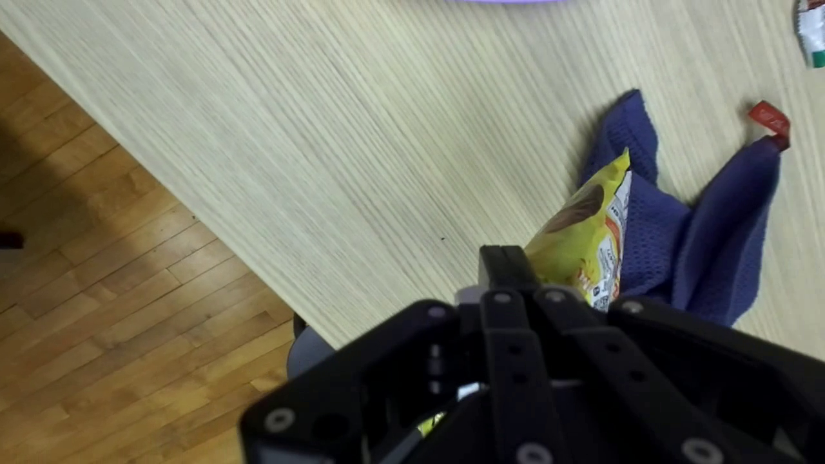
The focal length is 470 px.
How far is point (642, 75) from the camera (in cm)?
32.1
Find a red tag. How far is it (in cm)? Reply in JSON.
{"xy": [771, 121], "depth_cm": 32.4}
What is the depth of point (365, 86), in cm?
31.3
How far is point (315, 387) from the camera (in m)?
0.09
